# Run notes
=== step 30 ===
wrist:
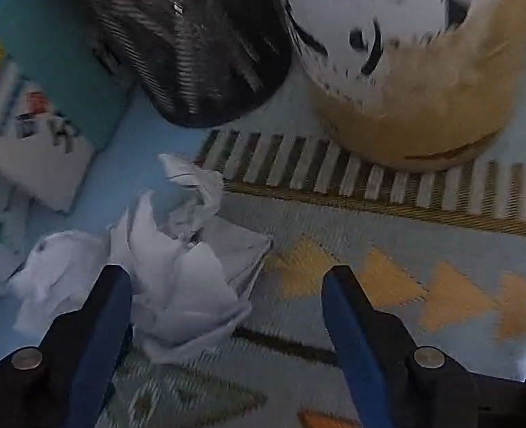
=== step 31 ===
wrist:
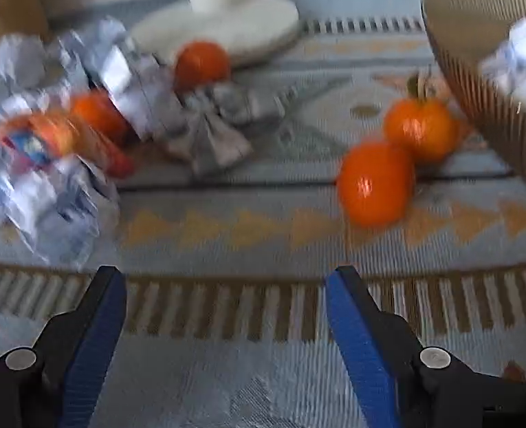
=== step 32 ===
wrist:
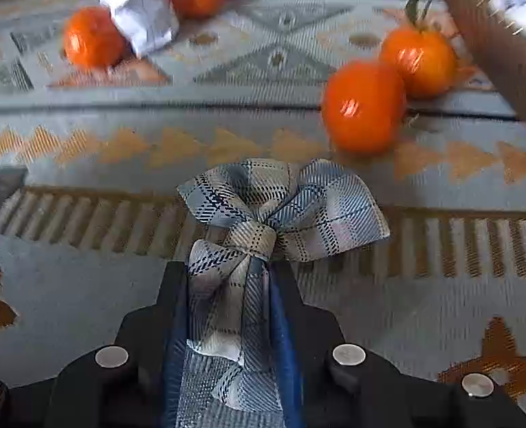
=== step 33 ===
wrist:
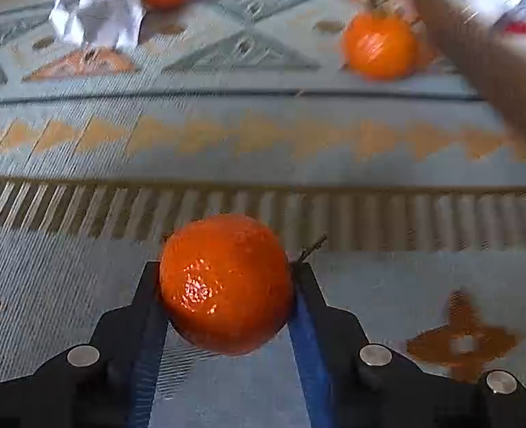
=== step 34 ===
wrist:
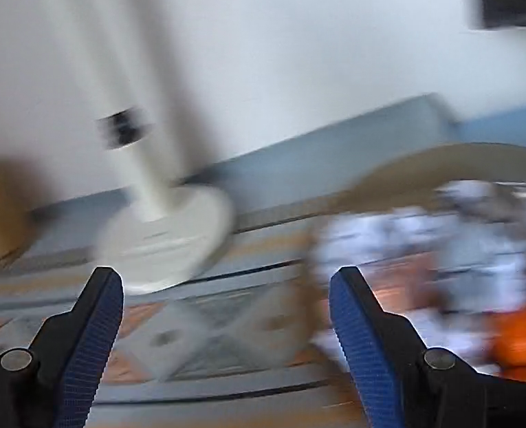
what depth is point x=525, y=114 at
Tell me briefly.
Depth: 468 millimetres.

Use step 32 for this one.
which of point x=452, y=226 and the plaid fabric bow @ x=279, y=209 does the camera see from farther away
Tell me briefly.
Point x=452, y=226 is the farther one.

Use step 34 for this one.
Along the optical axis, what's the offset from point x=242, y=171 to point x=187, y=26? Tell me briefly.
About -99 millimetres.

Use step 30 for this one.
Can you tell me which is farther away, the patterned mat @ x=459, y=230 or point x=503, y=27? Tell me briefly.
I think the patterned mat @ x=459, y=230.

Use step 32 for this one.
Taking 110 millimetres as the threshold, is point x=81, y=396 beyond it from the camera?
No

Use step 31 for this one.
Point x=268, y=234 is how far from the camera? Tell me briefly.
It's 198 millimetres away.

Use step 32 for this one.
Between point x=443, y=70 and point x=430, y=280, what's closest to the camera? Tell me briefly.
That would be point x=430, y=280.

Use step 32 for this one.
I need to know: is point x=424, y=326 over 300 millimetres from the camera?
No

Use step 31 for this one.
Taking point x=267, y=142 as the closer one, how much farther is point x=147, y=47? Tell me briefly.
Around 81 millimetres, I think.

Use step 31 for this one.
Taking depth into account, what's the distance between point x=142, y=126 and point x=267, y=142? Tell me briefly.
That's roughly 78 millimetres.

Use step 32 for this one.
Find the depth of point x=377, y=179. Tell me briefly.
That's 171 millimetres.

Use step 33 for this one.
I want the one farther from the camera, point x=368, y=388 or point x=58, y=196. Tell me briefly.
point x=58, y=196

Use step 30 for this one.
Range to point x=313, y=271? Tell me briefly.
Somewhere near 154 millimetres.

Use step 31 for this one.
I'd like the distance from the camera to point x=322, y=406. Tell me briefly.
About 140 millimetres.

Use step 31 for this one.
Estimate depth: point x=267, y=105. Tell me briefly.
Close to 257 millimetres.

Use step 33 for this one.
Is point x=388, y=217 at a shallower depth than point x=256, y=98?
Yes

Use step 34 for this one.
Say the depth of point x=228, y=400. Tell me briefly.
I'd say 299 millimetres.

